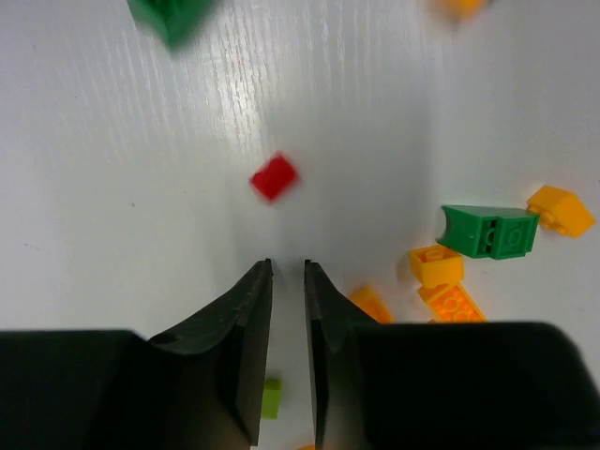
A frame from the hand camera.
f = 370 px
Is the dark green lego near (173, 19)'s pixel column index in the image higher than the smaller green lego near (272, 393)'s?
no
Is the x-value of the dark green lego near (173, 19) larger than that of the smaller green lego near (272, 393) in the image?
no
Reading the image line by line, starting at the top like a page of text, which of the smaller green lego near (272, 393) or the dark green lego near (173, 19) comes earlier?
the dark green lego
